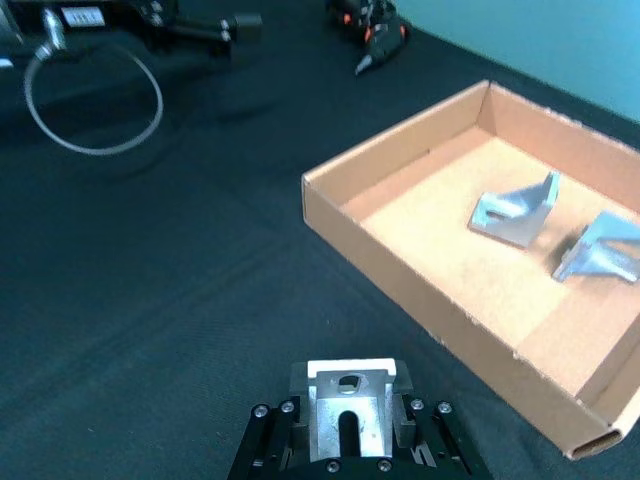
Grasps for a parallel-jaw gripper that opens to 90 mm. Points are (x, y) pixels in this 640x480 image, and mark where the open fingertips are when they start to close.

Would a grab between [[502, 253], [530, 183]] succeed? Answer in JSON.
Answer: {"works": true}

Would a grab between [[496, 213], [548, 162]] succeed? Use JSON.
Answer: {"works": false, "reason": "slips"}

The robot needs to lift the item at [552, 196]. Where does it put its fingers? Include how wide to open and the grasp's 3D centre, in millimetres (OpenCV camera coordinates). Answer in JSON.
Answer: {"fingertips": [[517, 256], [525, 183]], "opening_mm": 74, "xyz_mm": [137, -16, 264]}

